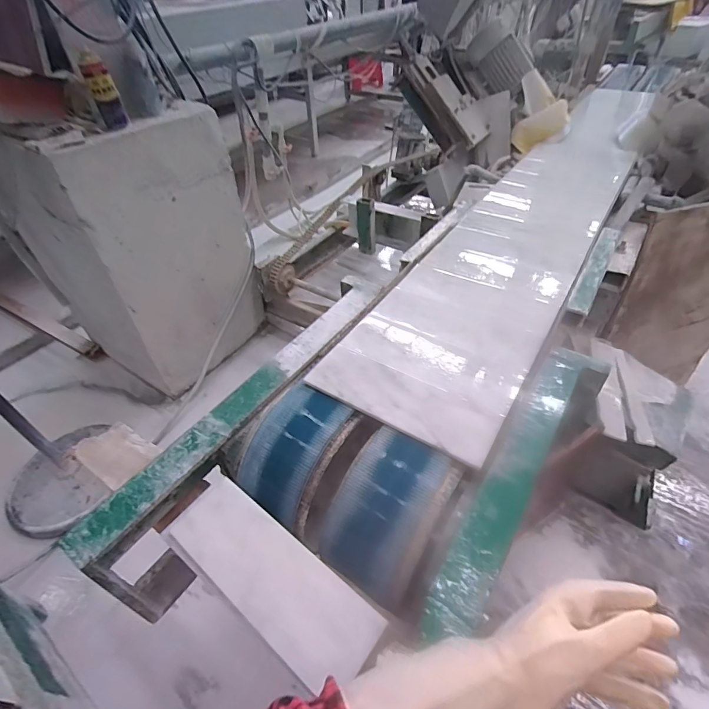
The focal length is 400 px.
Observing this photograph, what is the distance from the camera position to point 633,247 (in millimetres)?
1023

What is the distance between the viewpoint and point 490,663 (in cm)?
29.5

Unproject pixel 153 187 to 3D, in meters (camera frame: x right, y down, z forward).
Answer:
(-0.603, -0.501, 1.213)

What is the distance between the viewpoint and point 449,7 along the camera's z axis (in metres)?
1.20

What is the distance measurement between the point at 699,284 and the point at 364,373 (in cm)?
114.2

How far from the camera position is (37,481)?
51.73 inches

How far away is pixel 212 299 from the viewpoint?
153.1 cm

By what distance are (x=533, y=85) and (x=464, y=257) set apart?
90.9cm

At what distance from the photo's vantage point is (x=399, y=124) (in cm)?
241.6

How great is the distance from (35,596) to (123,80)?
1.47 meters

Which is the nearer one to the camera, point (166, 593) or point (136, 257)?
point (166, 593)

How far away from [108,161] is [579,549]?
1.68 meters

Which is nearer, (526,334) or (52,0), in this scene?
(526,334)

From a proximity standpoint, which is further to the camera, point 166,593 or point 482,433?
point 166,593

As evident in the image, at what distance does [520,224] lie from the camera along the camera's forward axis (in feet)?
3.36

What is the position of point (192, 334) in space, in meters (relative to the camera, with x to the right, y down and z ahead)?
(-0.618, -0.077, 1.543)

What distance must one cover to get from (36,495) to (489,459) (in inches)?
54.79

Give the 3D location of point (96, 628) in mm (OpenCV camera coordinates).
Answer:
(-689, 733, 1082)

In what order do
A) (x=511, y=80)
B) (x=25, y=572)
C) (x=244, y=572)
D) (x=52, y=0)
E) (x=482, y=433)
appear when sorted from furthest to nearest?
(x=511, y=80) → (x=25, y=572) → (x=52, y=0) → (x=482, y=433) → (x=244, y=572)

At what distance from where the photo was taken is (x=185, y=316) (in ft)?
4.93

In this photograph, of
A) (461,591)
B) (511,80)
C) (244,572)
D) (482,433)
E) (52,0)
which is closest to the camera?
(461,591)

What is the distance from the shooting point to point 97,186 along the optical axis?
1.08 m

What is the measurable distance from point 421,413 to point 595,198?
2.718 ft
